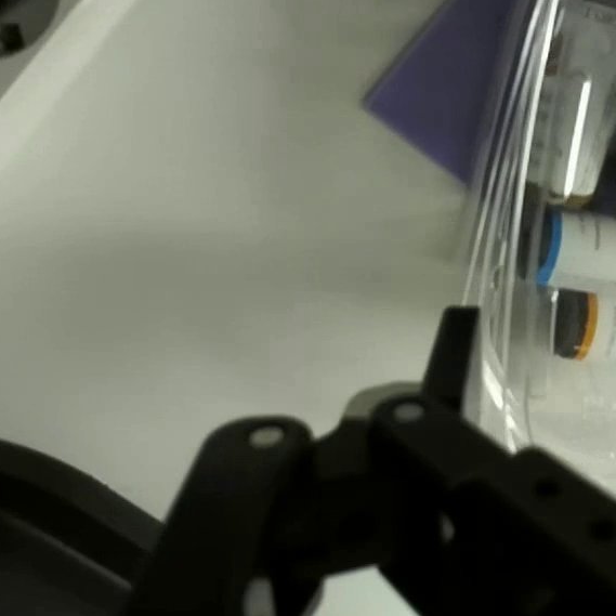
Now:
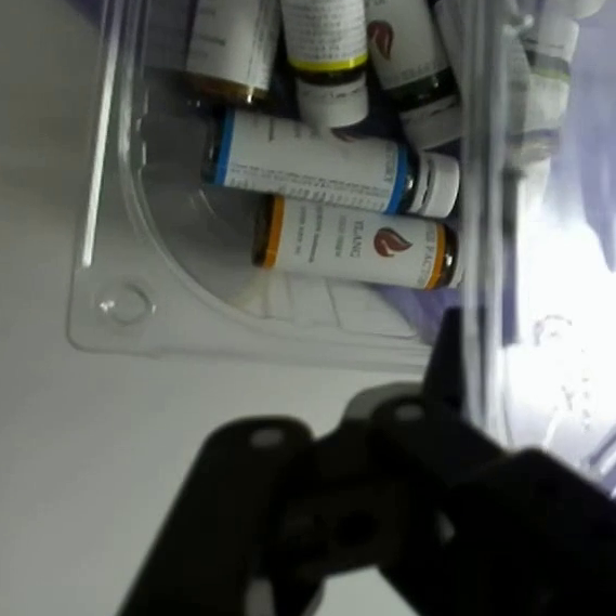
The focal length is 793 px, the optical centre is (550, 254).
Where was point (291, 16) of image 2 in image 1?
out of view
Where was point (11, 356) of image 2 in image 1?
hidden
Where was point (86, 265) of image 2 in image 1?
hidden
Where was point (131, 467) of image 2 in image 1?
hidden
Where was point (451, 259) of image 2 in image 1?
out of view
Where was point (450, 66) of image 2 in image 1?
out of view
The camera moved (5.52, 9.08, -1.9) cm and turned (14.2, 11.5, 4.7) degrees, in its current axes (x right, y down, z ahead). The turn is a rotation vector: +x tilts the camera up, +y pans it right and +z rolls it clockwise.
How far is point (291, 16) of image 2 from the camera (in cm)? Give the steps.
Same point in image 1: out of view, so can't triangulate
Depth by eye ≈ 23.1 cm
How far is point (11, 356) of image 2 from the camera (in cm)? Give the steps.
Same point in image 1: hidden, so can't triangulate
Depth by eye ≈ 24.6 cm
